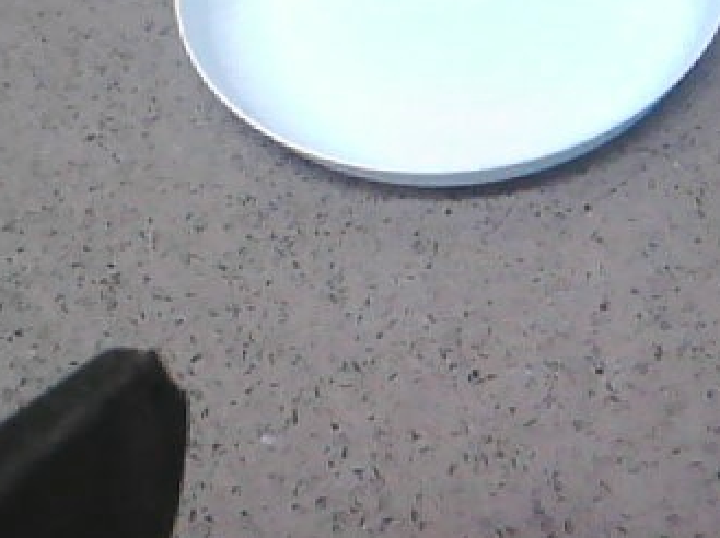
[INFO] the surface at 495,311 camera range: 29.8 cm
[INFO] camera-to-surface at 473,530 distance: 26.8 cm
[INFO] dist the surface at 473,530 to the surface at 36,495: 19.2 cm
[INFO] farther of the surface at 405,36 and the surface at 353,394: the surface at 405,36
